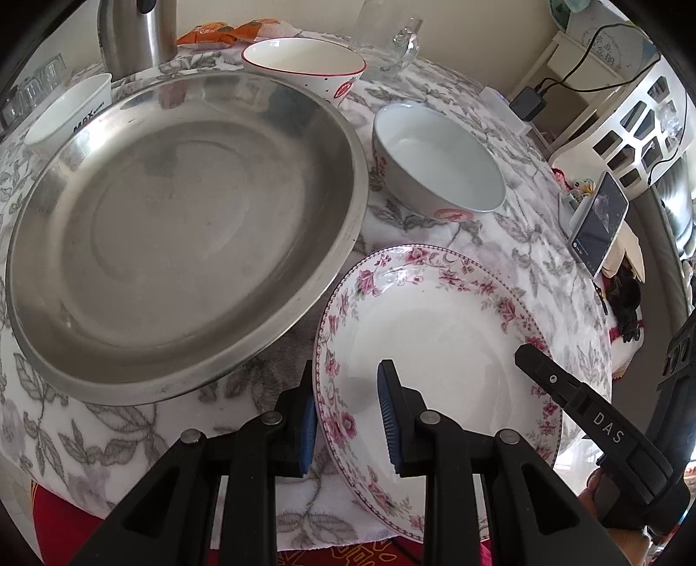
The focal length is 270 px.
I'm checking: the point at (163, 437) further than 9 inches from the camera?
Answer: no
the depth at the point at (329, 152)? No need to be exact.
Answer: Around 6 inches.
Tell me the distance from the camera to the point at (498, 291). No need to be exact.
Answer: Depth: 7 inches.
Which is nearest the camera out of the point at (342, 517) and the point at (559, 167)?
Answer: Going with the point at (342, 517).
